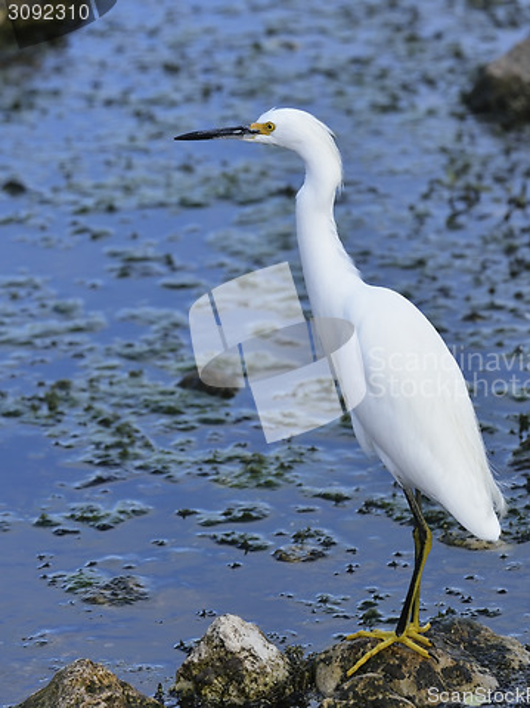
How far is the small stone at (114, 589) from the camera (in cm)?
1327.3
